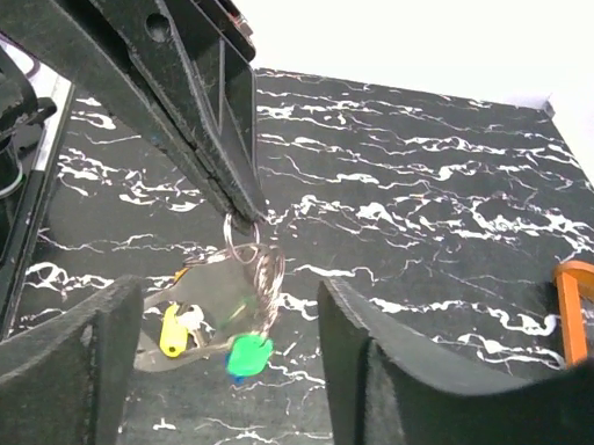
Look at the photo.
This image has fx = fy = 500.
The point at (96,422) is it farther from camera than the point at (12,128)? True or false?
false

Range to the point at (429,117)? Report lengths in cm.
74.5

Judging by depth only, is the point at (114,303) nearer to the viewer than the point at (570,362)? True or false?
true

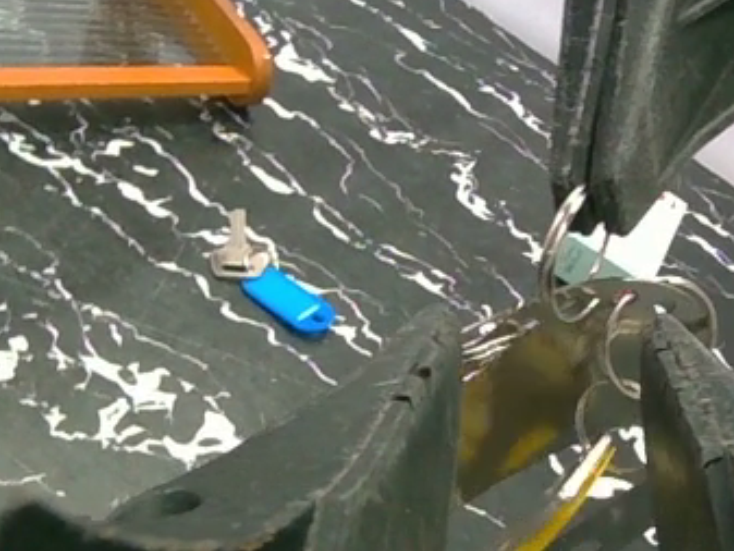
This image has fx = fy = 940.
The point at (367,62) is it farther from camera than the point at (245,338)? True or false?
true

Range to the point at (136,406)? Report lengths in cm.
39.3

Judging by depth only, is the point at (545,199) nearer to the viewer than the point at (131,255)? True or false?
false

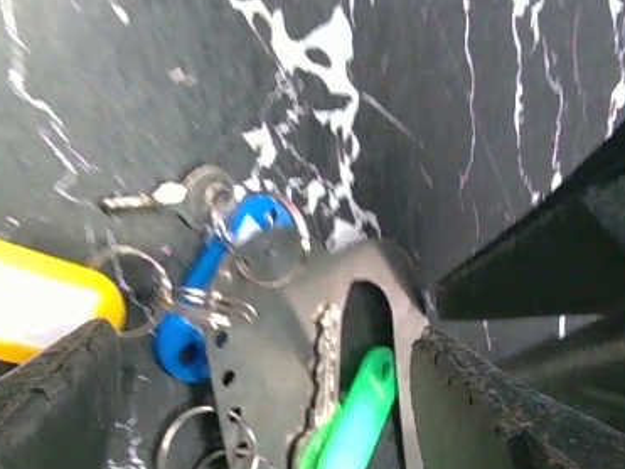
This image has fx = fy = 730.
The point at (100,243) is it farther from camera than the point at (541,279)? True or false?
false

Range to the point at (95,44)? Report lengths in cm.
14.8

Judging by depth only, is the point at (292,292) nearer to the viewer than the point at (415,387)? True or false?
false

